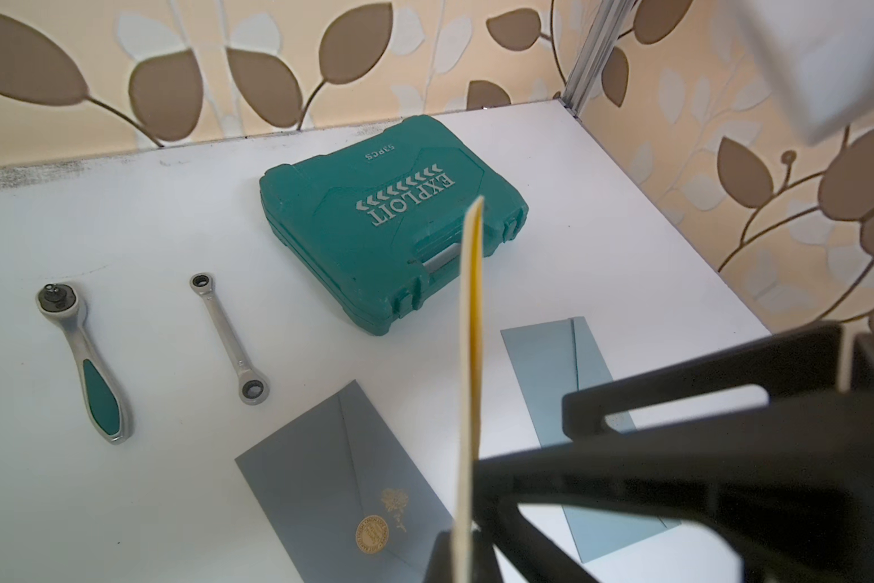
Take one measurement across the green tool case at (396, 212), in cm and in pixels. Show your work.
Real size ~ 18.3 cm
Opposite edges: (348, 147), (448, 282)
Size in the image = sqrt((448 - 348)**2 + (282 - 147)**2) = 168 px
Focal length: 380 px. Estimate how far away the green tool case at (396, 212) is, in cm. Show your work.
Depth = focal length * real size / size in the image = 380 * 18.3 / 168 = 41.4 cm
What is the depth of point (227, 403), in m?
0.317
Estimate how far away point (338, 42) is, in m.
0.468
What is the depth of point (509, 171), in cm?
55.9
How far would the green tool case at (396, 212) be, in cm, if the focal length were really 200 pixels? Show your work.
Depth = focal length * real size / size in the image = 200 * 18.3 / 168 = 21.8 cm
